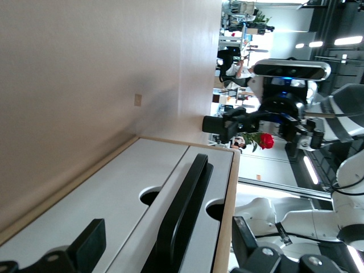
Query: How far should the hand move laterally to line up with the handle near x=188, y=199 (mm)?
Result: right by 14 mm
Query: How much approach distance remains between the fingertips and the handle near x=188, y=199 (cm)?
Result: 6 cm
